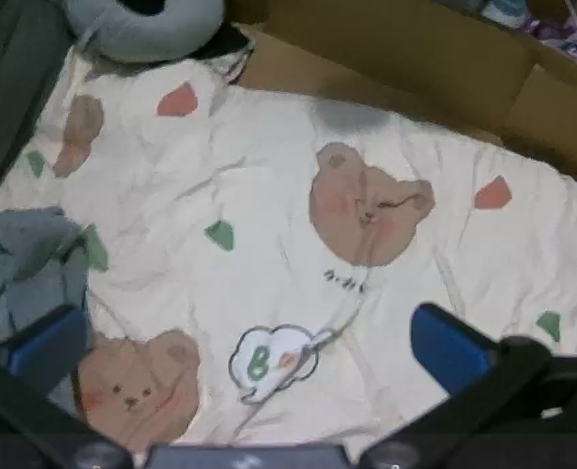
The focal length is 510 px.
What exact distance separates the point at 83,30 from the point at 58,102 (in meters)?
0.126

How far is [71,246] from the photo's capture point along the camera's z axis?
653 millimetres

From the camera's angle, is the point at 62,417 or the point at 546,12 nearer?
the point at 62,417

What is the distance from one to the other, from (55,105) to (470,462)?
0.813 meters

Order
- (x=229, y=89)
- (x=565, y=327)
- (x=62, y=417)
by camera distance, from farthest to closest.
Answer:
(x=229, y=89)
(x=565, y=327)
(x=62, y=417)

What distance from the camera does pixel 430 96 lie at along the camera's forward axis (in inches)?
31.57

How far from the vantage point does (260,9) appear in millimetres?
841

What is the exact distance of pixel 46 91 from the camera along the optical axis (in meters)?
0.713

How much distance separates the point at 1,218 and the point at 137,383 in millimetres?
292

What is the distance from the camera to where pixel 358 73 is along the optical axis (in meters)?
0.838

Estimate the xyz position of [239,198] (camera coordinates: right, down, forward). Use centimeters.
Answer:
(-7.2, -5.2, 73.0)

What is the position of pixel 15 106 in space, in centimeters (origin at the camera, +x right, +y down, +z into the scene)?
(-41.1, -18.9, 66.1)

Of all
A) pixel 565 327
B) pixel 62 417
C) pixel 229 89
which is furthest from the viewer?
pixel 229 89

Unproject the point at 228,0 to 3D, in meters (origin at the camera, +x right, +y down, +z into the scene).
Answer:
(-0.104, -0.424, 0.837)

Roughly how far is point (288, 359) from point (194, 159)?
0.332 metres

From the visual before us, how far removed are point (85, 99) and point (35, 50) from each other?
0.119 metres

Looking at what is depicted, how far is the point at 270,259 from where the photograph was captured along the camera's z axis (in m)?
0.693

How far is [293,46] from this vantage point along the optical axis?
86.7 centimetres

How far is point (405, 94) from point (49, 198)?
608 mm

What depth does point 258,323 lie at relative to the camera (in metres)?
0.654

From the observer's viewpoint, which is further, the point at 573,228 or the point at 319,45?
the point at 319,45

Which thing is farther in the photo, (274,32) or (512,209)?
(274,32)

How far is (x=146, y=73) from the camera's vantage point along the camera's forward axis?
75.5 cm
